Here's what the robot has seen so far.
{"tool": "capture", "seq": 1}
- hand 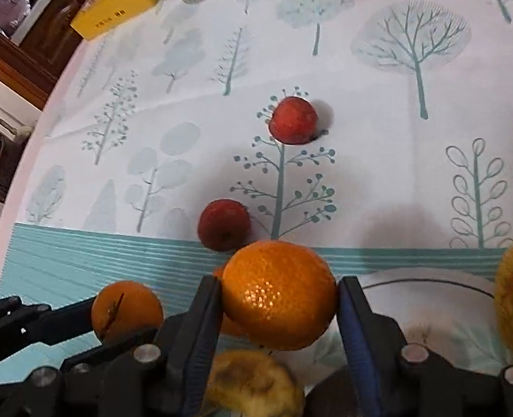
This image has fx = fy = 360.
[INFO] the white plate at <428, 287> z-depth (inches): 6.9
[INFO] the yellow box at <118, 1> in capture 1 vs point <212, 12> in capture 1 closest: point <212, 12> in capture 1
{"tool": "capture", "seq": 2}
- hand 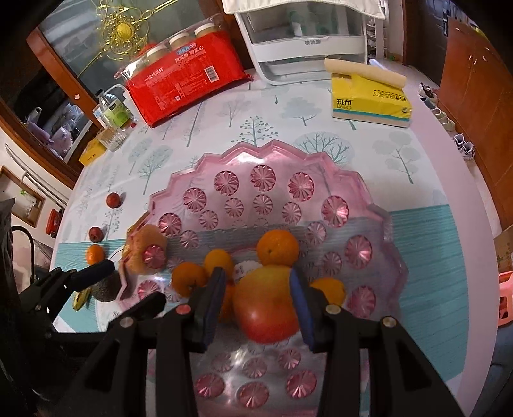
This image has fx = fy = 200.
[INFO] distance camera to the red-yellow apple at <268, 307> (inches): 5.3
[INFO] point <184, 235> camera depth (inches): 8.8
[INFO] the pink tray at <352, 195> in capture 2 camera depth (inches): 6.0
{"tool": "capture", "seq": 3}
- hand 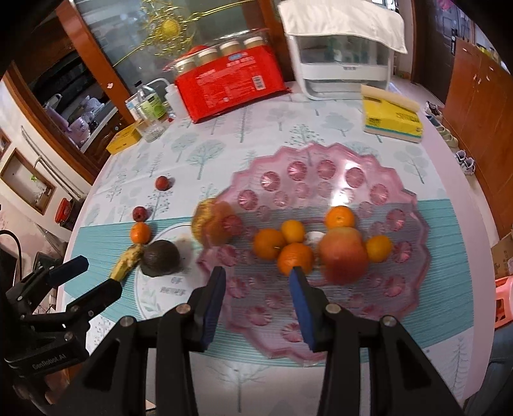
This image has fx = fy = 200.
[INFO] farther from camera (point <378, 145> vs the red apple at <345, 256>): point <378, 145>
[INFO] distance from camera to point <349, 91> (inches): 15.5
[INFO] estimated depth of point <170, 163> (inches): 17.7
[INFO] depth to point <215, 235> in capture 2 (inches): 9.1
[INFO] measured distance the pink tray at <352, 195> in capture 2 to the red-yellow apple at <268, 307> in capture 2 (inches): 4.5
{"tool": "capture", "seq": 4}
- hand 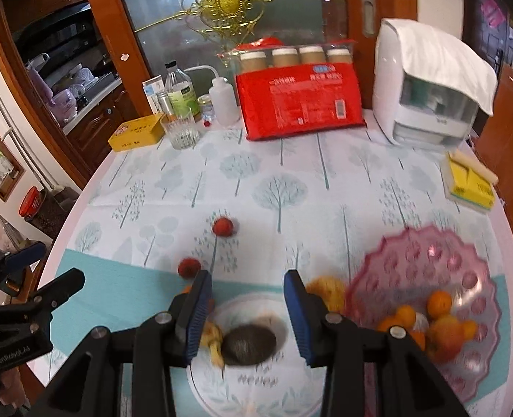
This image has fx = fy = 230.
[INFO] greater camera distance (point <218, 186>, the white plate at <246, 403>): point <218, 186>
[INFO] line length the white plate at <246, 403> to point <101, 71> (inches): 86.6
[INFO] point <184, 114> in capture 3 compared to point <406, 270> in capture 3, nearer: point <406, 270> in capture 3
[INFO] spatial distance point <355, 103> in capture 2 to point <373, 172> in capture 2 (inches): 4.6
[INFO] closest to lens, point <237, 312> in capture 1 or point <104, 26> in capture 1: point <237, 312> in capture 1
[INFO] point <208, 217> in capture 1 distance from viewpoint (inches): 8.7
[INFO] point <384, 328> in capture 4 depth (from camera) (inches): 8.1
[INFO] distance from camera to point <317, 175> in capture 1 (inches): 9.1
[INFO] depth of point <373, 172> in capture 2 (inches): 8.6
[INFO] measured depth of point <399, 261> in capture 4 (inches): 10.0
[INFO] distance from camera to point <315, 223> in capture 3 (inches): 10.8
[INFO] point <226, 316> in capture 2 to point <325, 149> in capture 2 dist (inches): 9.6
